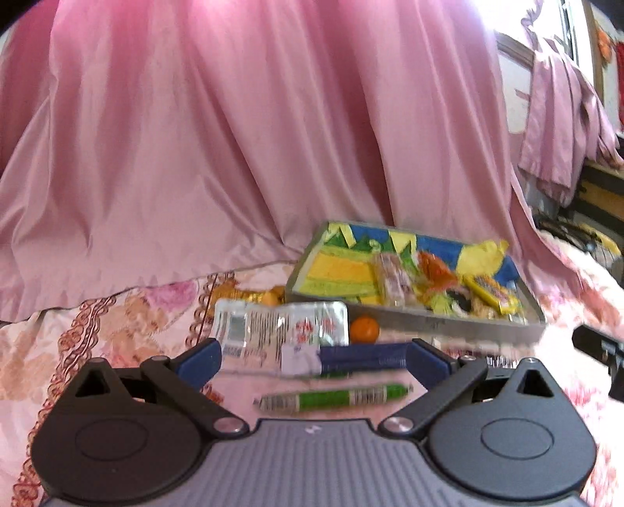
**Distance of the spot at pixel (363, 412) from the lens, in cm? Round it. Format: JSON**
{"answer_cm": 24}

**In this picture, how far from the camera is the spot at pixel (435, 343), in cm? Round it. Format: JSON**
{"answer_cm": 31}

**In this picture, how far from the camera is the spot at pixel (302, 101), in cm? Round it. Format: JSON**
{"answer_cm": 44}

